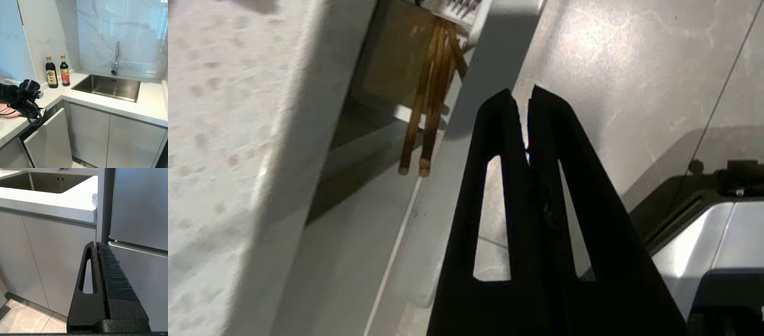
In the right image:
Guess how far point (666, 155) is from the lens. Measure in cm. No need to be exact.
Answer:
96
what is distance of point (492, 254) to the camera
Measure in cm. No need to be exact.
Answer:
104
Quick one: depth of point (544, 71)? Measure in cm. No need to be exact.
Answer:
95
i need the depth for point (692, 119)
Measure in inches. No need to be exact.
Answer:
37
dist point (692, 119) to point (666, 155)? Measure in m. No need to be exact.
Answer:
0.07
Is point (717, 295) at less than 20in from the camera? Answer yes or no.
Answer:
no
